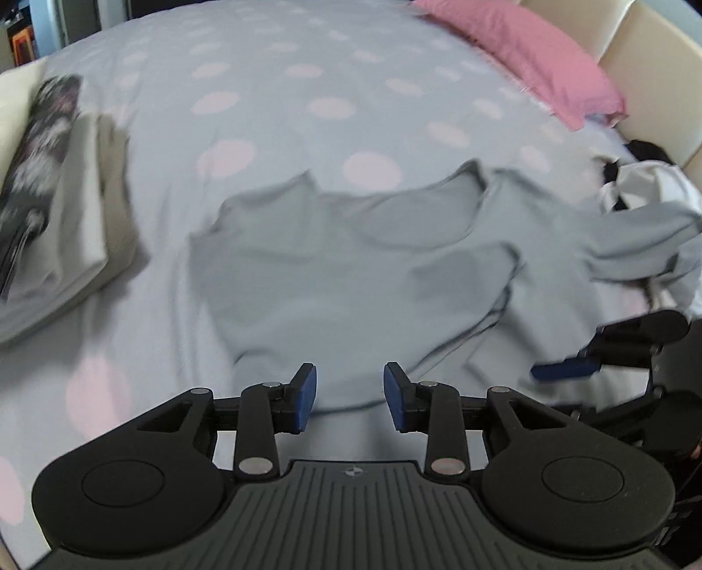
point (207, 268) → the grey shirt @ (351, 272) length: 13 cm
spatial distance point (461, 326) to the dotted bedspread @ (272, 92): 44 cm
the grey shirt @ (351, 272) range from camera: 29 cm
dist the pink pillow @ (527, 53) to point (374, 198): 85 cm
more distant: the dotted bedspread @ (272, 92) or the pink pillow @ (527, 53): The pink pillow
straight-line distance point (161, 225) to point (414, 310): 26 cm
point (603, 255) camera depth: 37 cm
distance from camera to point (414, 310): 28 cm
